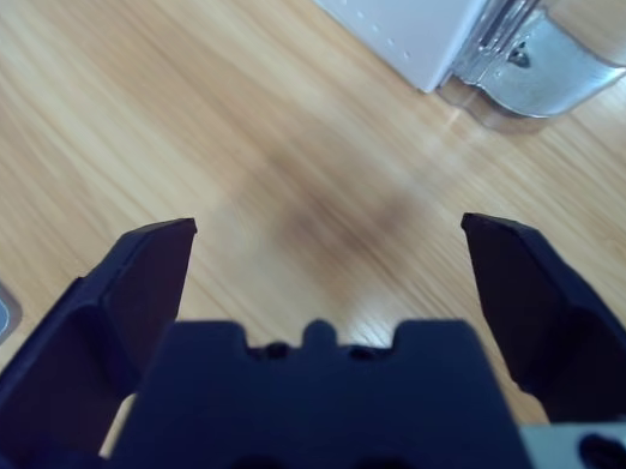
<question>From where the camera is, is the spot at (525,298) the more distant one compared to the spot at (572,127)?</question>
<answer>No</answer>
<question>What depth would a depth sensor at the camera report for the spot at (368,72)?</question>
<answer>223 mm</answer>
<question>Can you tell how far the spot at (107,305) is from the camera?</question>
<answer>74 mm</answer>
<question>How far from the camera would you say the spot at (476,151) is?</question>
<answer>214 mm</answer>
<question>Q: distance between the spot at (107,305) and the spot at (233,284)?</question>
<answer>140 mm</answer>
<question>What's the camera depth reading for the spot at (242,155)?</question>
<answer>221 mm</answer>
